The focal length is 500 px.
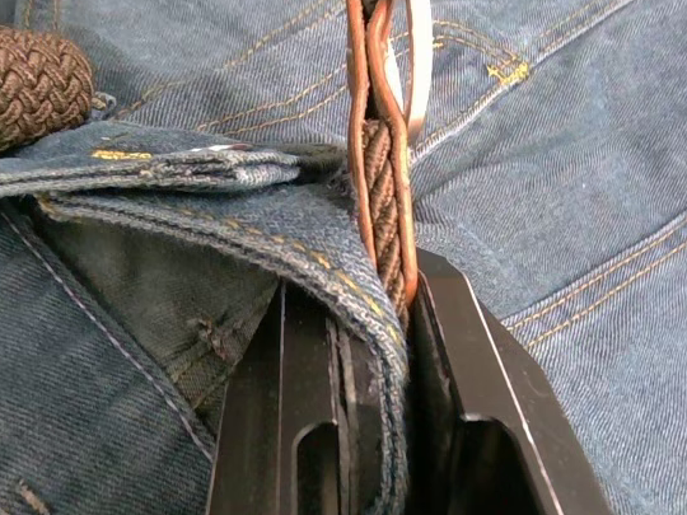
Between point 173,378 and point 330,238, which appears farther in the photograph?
point 173,378

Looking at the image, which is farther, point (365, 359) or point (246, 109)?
point (246, 109)

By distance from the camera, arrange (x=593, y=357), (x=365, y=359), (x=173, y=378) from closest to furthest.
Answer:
(x=365, y=359)
(x=173, y=378)
(x=593, y=357)

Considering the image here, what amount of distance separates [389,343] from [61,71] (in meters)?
0.11

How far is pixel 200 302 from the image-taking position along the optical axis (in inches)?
4.46

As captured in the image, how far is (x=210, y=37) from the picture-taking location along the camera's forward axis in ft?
0.56

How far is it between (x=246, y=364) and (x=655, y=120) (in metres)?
0.21

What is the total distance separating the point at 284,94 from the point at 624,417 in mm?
141

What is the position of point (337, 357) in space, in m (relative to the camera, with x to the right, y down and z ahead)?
(-0.001, 0.012, 0.061)

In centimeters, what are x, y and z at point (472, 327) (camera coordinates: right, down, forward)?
(1.6, 0.9, 6.4)

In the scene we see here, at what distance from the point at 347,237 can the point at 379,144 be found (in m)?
0.01

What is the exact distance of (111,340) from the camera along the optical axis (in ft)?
0.37

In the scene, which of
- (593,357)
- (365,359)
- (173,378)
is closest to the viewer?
(365,359)

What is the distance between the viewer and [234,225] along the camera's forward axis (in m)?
0.07

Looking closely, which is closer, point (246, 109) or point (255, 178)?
point (255, 178)

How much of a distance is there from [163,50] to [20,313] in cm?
9.9

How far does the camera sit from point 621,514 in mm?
127

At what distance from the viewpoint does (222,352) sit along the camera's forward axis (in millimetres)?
110

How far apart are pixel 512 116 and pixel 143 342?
0.14 m

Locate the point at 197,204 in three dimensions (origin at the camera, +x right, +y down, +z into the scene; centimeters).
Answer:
(-2.2, -0.8, 7.6)

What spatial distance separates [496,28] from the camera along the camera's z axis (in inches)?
7.74

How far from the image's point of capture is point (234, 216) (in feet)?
0.24

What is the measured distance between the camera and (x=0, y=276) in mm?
115
